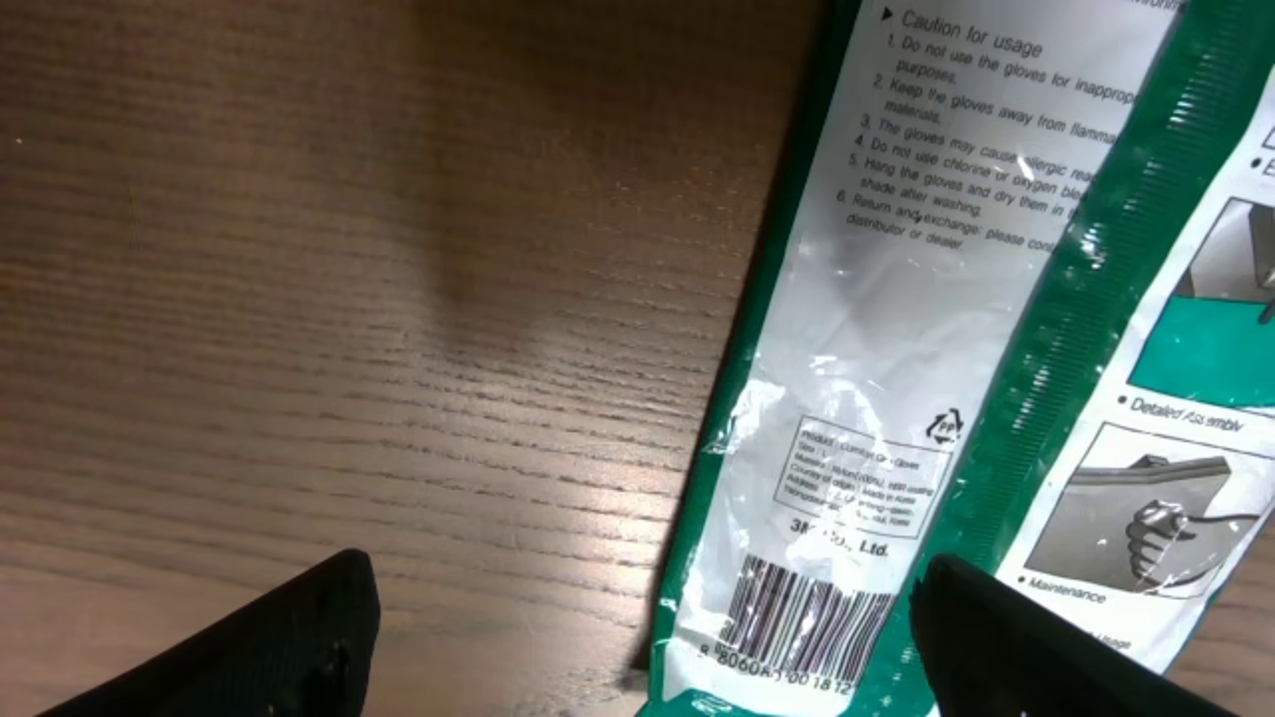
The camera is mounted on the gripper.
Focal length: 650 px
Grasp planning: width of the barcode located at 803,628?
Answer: about 3.6cm
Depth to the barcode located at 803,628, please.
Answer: about 15.8cm
